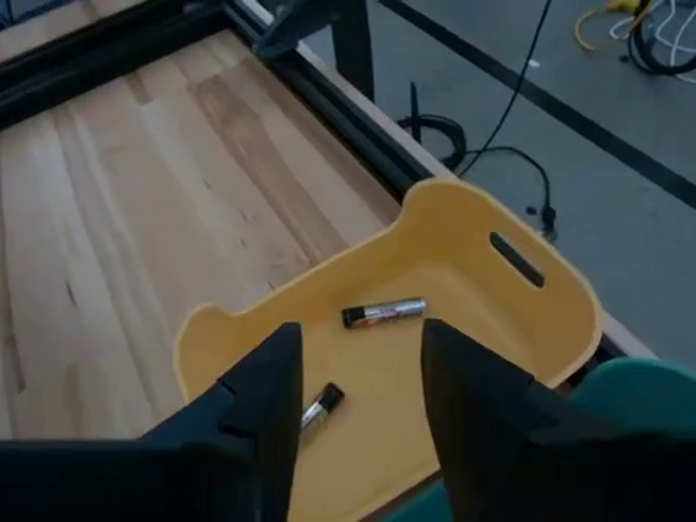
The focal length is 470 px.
Query: Quick check: how far is the spot at x=499, y=350 from the spot at x=83, y=366? (in m)
Result: 0.219
Query: So how far away from us is the yellow tray at x=422, y=290 in this picture? (in m)
Result: 0.253
Query: Figure out whether the spot at x=527, y=361 or the spot at x=447, y=142 is nearer the camera.
Result: spot at x=527, y=361
Query: Looking at this photo, what's the depth of the spot at x=83, y=366? (in m)
Result: 0.249
Query: How much depth separates the spot at x=505, y=469 from the spot at x=499, y=350? (in m)
Result: 0.163
Query: Could you tell me how far apart the yellow tray at x=422, y=290 and the spot at x=505, y=469 really are? (in m)
Result: 0.187
